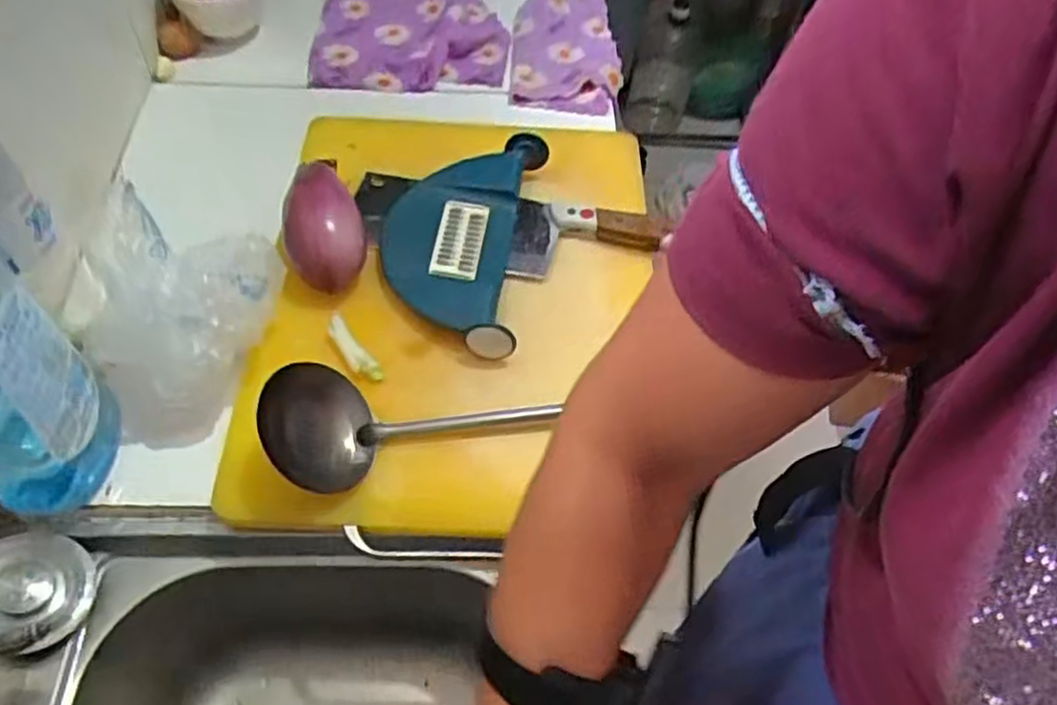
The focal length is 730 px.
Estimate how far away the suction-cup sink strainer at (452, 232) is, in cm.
63.1
